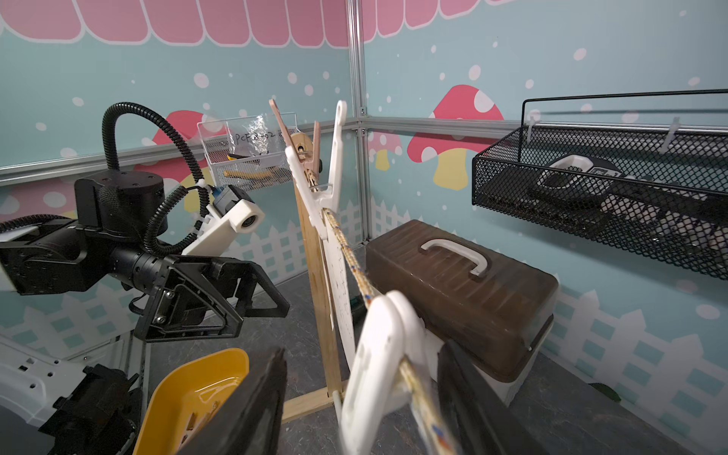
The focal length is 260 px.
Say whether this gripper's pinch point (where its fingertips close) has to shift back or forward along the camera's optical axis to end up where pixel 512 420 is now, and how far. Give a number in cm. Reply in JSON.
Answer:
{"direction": "back", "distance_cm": 3.3}

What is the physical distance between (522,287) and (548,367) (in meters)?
0.24

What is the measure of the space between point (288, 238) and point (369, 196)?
1.111 feet

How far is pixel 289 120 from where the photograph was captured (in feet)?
2.39

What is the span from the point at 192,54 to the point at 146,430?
2.280 ft

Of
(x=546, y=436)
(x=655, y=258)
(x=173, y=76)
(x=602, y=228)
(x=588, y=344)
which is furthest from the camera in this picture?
(x=173, y=76)

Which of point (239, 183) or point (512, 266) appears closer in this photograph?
point (512, 266)

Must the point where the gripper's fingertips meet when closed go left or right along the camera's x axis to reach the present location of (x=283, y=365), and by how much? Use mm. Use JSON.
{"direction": "left", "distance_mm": 28}

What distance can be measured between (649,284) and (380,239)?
1.486 feet

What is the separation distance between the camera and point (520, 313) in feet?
1.19

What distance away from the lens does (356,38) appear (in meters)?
0.78

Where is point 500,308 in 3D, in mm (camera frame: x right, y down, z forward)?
(208, 119, 373)

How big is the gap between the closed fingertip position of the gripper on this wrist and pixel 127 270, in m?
0.32

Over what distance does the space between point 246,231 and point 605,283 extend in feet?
1.99

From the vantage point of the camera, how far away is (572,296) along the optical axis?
1.663ft

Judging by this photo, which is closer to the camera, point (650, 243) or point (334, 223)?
point (334, 223)

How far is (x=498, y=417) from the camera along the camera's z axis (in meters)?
0.06

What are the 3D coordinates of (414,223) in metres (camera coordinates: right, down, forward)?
(0.136, 0.005, 0.618)

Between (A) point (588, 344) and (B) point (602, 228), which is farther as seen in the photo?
(A) point (588, 344)

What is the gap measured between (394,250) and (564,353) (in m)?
0.42

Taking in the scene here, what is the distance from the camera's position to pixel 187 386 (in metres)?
0.51

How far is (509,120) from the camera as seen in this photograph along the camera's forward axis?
51.5cm

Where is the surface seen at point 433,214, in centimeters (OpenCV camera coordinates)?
(22.1, -1.8, 75.0)

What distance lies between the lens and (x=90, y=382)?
1.296ft

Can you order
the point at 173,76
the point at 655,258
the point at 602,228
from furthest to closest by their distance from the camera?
the point at 173,76 → the point at 602,228 → the point at 655,258

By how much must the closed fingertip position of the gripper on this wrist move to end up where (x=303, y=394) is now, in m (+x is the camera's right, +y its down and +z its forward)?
(-0.107, 0.265, 0.398)

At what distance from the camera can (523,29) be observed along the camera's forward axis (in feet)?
1.51
